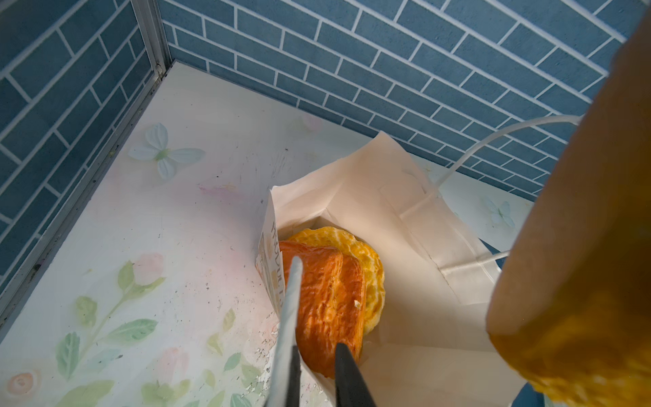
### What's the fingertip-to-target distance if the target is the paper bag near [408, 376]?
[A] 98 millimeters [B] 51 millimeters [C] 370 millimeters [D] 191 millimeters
D

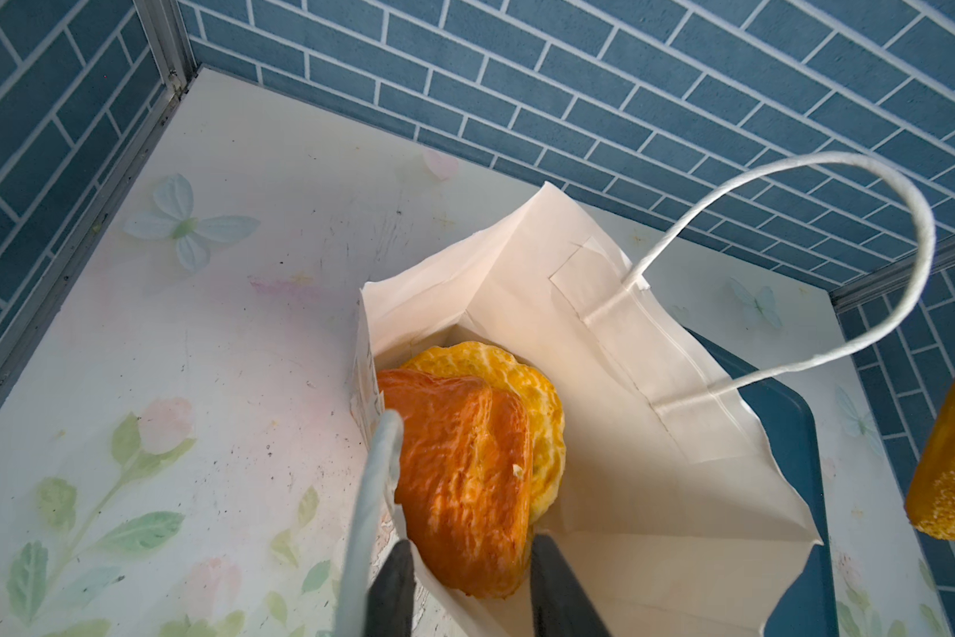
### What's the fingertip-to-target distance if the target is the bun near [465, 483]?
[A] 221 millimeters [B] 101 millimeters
B

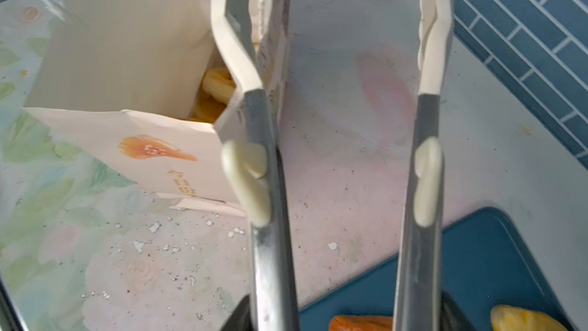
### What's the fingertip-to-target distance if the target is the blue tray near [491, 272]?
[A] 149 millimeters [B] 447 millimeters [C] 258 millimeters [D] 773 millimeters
B

